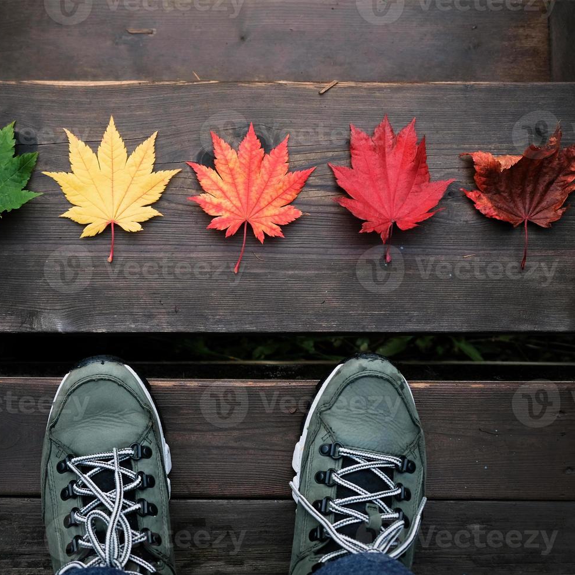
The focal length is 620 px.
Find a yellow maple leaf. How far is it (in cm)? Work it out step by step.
Pixel: (111, 183)
Opposite edges: (64, 193), (178, 171)
Apparent size = √((178 − 64)² + (193 − 171)²) = 116 px
True size ≈ 9.5 cm
Distance from the camera = focal length × true size ÷ apparent size = 620 × 9.5 ÷ 116 = 50.8 cm
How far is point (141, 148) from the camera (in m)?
0.511
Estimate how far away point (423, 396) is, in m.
0.545
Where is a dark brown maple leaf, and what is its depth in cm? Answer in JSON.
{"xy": [526, 184], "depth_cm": 51.1}
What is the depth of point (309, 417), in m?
0.535
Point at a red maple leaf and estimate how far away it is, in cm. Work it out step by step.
Pixel: (250, 189)
Opposite edges: (188, 162), (296, 217)
Apparent size = √((296 − 188)² + (217 − 162)²) = 121 px
True size ≈ 10.0 cm
Distance from the camera = focal length × true size ÷ apparent size = 620 × 10.0 ÷ 121 = 51.2 cm
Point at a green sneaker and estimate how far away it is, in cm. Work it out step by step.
Pixel: (359, 468)
Opposite edges: (343, 556), (375, 357)
Apparent size = √((375 − 343)² + (556 − 357)²) = 202 px
True size ≈ 17.4 cm
Distance from the camera = focal length × true size ÷ apparent size = 620 × 17.4 ÷ 202 = 53.4 cm
